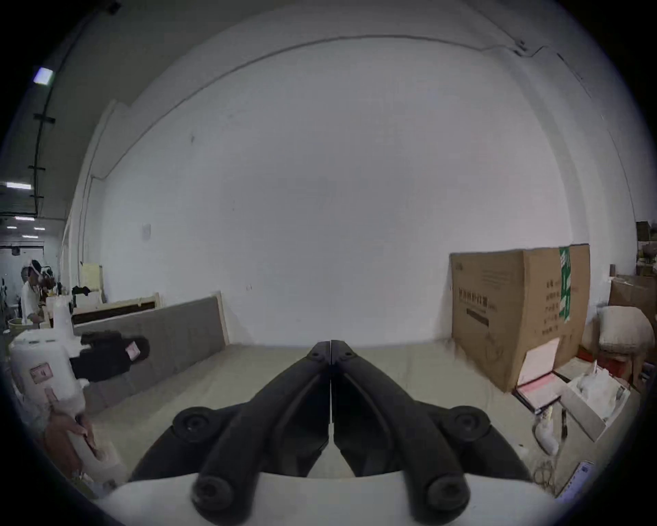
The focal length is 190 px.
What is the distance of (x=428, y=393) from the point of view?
1.775ft

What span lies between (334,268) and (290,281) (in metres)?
0.283

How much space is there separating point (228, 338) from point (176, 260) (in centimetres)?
82.0

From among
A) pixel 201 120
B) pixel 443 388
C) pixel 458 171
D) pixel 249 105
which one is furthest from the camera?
pixel 201 120

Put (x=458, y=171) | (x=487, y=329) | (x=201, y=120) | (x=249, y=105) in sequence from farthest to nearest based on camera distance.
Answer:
(x=201, y=120) > (x=249, y=105) > (x=458, y=171) > (x=487, y=329)

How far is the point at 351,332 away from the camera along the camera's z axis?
1.094 meters

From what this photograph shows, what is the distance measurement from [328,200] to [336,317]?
687mm

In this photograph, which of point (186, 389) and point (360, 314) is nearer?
point (186, 389)

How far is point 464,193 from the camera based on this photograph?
0.937m

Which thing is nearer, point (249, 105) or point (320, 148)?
point (320, 148)

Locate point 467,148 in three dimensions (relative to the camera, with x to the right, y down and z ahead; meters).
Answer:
(0.897, -0.740, 0.901)

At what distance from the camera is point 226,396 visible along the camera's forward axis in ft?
2.002

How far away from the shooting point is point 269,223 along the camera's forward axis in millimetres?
1179

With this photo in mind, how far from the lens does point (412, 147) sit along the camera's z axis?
3.247ft

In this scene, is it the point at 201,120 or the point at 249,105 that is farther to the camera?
the point at 201,120

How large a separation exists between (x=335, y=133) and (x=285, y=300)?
1118mm

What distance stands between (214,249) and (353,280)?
101.5 cm

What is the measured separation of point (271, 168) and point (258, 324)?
1.040 metres

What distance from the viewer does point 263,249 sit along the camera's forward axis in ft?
3.904

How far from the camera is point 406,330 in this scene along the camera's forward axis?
103.8 centimetres

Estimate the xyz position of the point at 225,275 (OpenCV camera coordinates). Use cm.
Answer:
(-72.7, 8.3, 124.9)

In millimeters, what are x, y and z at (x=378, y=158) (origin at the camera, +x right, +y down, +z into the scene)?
(305, -635, 1039)

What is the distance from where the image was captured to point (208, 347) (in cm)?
102.3
